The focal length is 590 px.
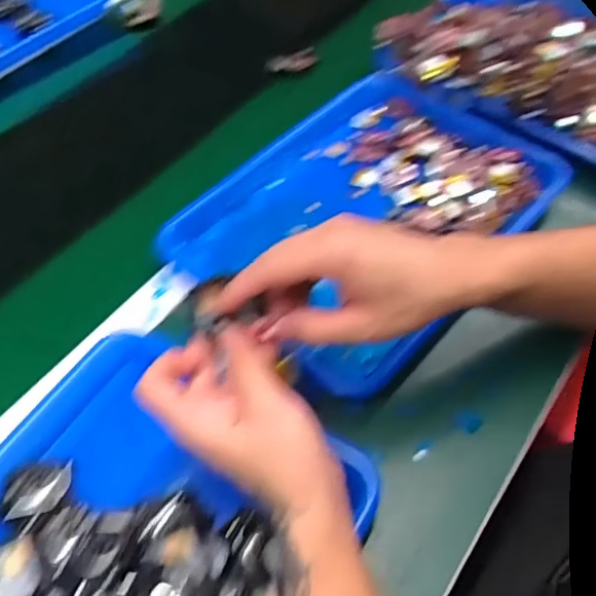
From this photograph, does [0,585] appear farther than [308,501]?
Yes

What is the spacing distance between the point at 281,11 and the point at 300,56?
0.56 meters

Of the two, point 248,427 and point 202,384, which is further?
point 202,384

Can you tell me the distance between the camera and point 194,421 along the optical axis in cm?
32.9

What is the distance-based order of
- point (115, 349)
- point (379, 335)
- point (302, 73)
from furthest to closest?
point (302, 73)
point (115, 349)
point (379, 335)

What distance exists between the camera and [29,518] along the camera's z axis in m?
0.40

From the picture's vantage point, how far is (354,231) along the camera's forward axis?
0.34m

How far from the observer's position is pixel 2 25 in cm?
73.7

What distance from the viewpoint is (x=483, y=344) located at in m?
0.49

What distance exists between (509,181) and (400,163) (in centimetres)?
10.6

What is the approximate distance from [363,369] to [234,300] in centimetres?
13.6

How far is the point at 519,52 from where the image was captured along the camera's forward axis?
0.61 metres

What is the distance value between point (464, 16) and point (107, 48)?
18.32 inches

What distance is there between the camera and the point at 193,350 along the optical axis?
0.36 m

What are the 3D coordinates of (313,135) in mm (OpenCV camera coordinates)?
(17, -169, 609)

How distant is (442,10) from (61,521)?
0.63 meters

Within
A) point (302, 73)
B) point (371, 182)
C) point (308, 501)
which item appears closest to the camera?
point (308, 501)

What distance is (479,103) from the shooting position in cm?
60.8

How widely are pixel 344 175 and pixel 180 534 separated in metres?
0.38

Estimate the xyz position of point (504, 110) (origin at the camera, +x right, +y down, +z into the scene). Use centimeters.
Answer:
(21.0, -19.1, 59.6)

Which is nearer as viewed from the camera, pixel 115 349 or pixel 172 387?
pixel 172 387

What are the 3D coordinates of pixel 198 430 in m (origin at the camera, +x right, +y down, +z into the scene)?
(-0.055, 0.074, 0.327)

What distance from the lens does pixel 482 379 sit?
1.600 feet
